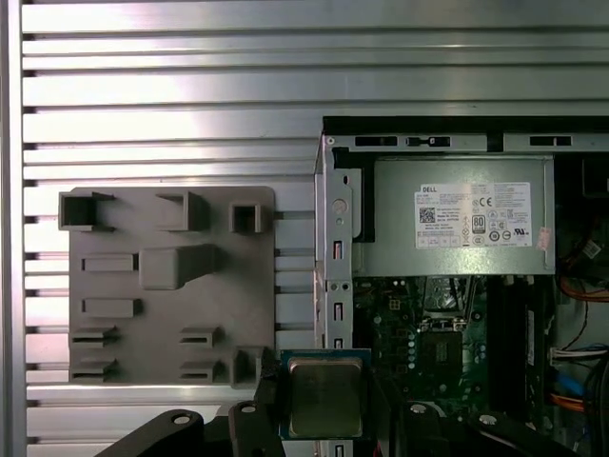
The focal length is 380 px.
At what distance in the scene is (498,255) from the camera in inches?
9.74

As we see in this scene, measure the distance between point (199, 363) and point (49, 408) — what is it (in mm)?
175

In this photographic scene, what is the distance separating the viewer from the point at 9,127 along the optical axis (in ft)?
1.332

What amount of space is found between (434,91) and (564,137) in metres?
0.194

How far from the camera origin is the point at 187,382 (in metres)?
0.393

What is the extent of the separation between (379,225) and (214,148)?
23.3 cm

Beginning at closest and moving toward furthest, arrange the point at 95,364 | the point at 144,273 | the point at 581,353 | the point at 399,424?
1. the point at 399,424
2. the point at 144,273
3. the point at 581,353
4. the point at 95,364

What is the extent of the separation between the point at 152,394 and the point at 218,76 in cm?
35.0

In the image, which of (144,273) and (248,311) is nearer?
(144,273)

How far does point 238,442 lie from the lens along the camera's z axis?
0.091 m

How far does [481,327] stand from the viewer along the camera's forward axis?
0.387m

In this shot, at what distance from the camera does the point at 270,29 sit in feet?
1.335

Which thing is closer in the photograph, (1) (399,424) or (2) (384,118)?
(1) (399,424)

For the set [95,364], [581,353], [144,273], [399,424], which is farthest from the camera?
[95,364]

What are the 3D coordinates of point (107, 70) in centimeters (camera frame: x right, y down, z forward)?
(-21.6, -17.7, 40.7)

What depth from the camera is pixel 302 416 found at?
5.74 inches

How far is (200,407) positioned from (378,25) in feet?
1.497

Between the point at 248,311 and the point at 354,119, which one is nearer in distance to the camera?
the point at 354,119

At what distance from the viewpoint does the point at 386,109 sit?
16.00 inches

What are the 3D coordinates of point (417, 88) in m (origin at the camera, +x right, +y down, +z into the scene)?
(0.122, -0.157, 0.407)

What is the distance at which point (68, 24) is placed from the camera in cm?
40.7

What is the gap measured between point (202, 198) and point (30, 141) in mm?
201

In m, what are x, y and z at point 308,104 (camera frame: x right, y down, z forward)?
(0.004, -0.139, 0.406)
